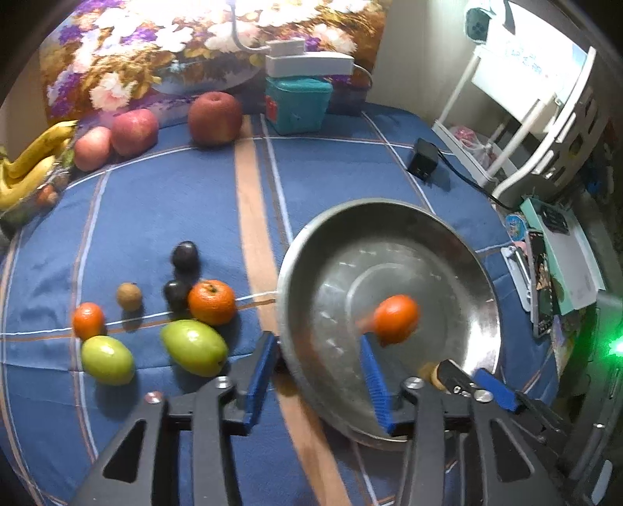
The distance between the lens and the brown fruit located at (129, 296) is 15.3 cm.
Comparing how far the point at (171, 381) and the teal box located at (297, 103) are from the camera, the farther is the teal box located at (297, 103).
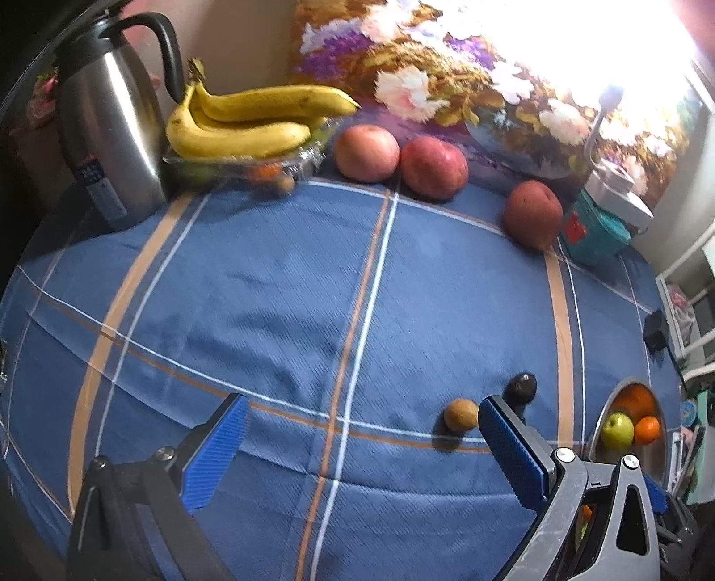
The distance between the lens and the point at (273, 400) is 17.9 cm.
Comparing how far the point at (168, 190) and the brown fruit located at (460, 414) are from the camera, the farther is the point at (168, 190).
